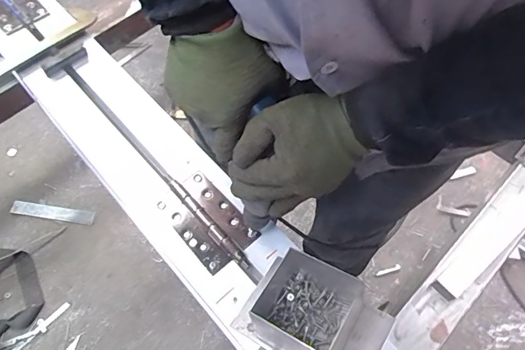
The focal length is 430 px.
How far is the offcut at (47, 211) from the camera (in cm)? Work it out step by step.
Endpoints: (11, 206), (94, 219)
Real size: about 25.2 cm
Size in the image = sqrt((94 - 11)^2 + (219 - 206)^2) = 84 px
Distance from the camera = focal length * real size / size in the image = 430 * 25.2 / 84 = 129.0 cm
